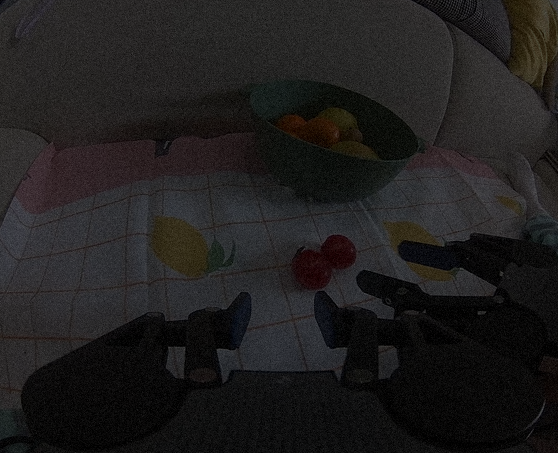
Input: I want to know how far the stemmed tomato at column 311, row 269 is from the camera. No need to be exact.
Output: Its depth is about 210 mm.
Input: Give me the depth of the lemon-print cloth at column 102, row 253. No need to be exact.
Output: It's roughly 206 mm from the lens.
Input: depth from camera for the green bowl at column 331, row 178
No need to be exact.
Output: 239 mm, roughly.
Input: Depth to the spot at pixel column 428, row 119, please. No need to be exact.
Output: Its depth is about 455 mm.
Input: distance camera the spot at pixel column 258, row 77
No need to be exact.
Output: That's 333 mm.
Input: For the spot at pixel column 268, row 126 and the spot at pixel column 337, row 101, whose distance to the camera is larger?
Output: The spot at pixel column 337, row 101, it's more distant.
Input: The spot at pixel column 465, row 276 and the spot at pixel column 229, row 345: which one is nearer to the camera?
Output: The spot at pixel column 229, row 345 is the nearer one.
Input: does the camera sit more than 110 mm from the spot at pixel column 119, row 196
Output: yes
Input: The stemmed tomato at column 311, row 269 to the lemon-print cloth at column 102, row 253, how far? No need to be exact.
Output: They're about 188 mm apart.
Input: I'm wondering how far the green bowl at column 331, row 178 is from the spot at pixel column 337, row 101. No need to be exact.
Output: I'd say 172 mm.
